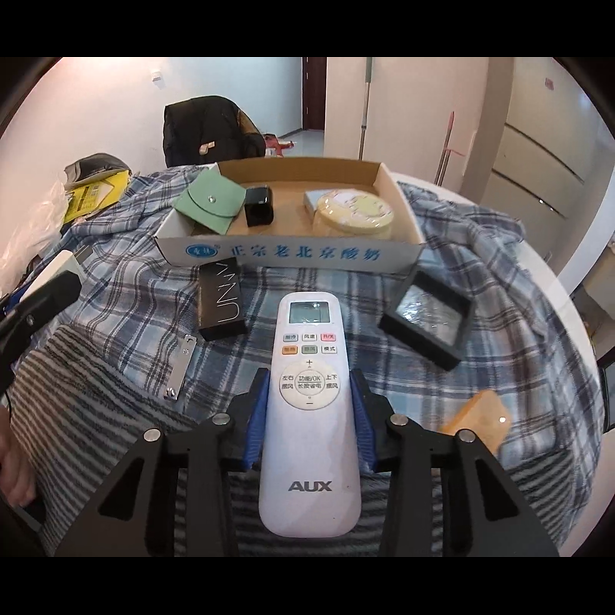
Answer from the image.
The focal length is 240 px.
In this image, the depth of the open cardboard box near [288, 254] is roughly 189 mm.
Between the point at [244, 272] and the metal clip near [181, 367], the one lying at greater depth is the point at [244, 272].
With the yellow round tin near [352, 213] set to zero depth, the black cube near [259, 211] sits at 50 mm.
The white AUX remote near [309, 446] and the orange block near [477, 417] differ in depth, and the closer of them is the white AUX remote.
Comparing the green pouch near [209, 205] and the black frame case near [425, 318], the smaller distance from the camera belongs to the black frame case.
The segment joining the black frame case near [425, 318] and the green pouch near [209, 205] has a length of 245 mm.
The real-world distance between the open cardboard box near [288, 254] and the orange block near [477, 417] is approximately 186 mm.
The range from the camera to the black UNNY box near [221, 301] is 164 mm.
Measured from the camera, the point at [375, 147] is 1158 mm away.
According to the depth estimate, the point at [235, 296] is 167 mm from the camera.
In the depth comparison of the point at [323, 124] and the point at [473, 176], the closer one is the point at [473, 176].
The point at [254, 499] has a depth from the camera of 93 mm.
